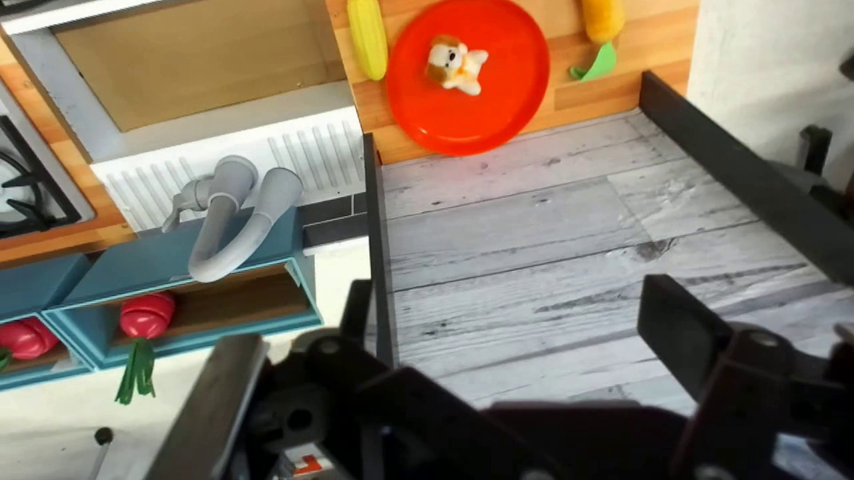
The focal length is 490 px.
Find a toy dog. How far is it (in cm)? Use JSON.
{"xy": [458, 64], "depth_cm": 50.6}
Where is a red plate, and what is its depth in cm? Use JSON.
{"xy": [517, 94], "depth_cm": 56.3}
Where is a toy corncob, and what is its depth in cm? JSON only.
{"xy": [368, 39], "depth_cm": 49.5}
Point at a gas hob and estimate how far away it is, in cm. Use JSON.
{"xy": [33, 177], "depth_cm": 55.0}
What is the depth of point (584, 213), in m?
0.472
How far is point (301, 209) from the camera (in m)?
0.619
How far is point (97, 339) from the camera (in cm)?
53.4
